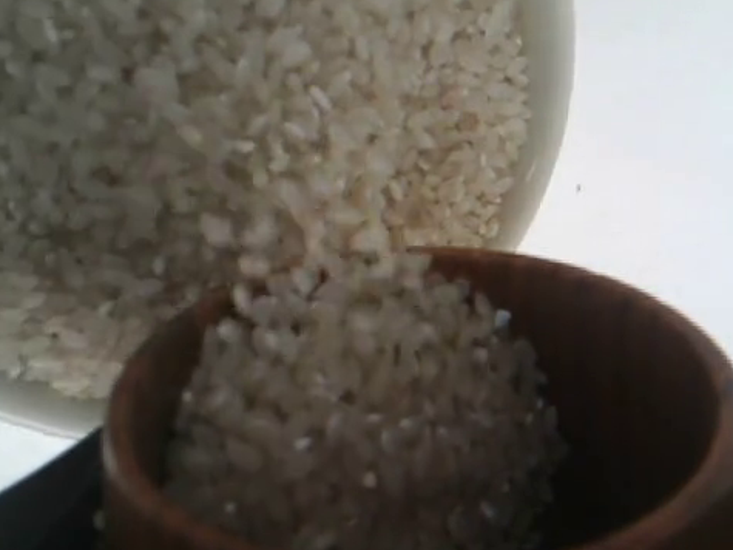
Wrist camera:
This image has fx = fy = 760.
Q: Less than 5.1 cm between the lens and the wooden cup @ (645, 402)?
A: No
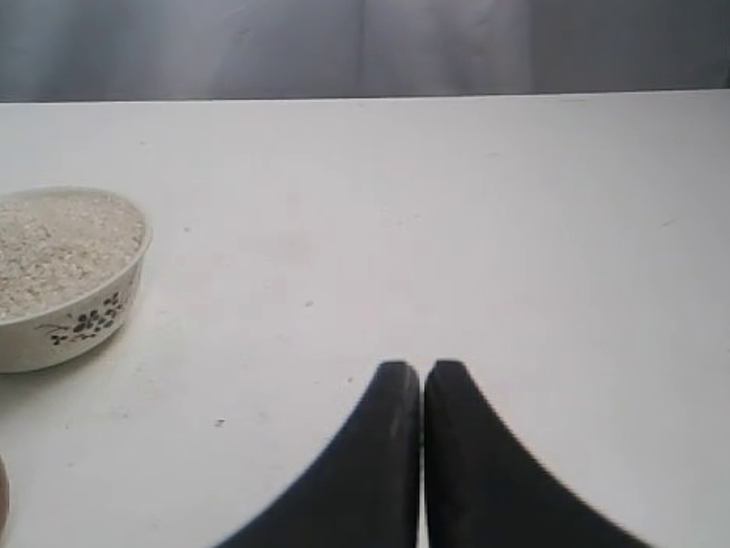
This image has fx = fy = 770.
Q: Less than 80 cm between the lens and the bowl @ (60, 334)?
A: Yes
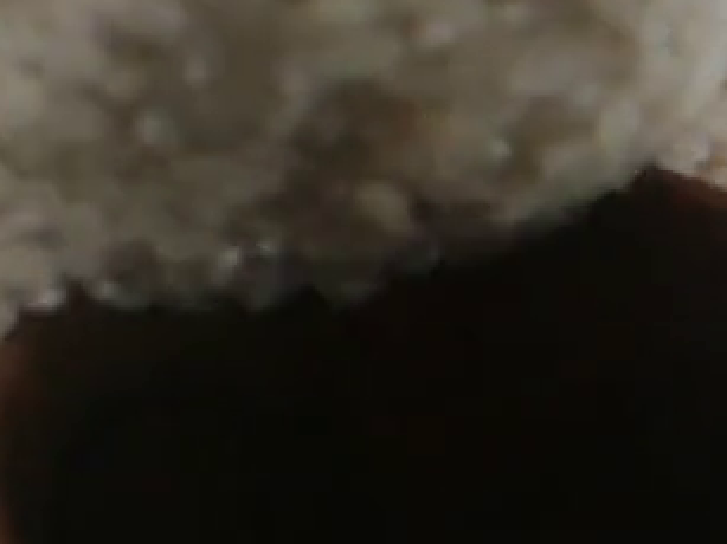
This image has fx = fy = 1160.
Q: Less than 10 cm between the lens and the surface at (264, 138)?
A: Yes
